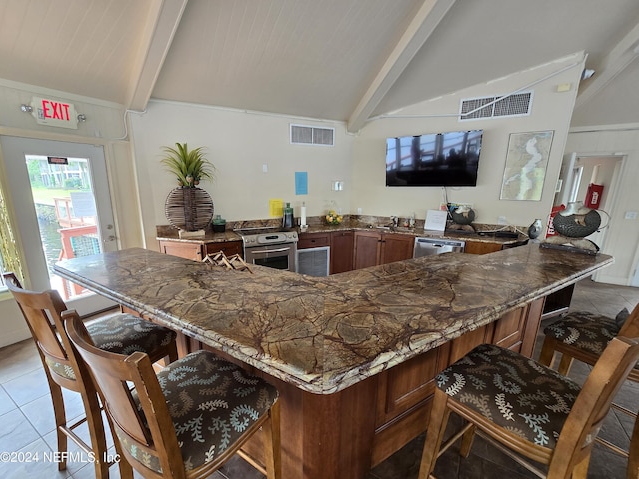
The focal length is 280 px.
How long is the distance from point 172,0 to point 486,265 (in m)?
2.86

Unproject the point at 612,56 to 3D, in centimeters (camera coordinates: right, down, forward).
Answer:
(314, -196, 300)

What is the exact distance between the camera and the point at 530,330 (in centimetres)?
199

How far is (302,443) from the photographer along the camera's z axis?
1.07 metres

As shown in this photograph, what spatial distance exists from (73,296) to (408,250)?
13.0 feet

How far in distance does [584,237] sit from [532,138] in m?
1.78

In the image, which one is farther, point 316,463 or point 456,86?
point 456,86

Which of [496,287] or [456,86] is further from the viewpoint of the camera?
[456,86]

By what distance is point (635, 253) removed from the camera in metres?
4.27

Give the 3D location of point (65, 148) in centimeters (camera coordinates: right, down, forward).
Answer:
(-253, -91, 278)

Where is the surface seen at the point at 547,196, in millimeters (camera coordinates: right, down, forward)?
(2704, -509, 3324)

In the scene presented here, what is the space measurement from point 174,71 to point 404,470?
3.78 metres

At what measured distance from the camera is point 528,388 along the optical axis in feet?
3.35

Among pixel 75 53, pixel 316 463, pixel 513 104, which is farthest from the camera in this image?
pixel 513 104

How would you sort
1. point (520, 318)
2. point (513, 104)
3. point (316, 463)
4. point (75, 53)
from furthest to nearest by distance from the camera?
point (513, 104) → point (75, 53) → point (520, 318) → point (316, 463)

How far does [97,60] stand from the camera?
98.5 inches

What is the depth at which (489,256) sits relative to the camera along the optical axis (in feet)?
6.47

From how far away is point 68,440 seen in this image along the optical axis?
1640 millimetres

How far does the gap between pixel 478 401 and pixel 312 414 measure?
0.60 m

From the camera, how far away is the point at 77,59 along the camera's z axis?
2.43 m

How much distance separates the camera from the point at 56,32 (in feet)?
7.10

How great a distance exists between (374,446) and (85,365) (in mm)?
1316

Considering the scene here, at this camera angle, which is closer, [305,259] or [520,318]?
[520,318]
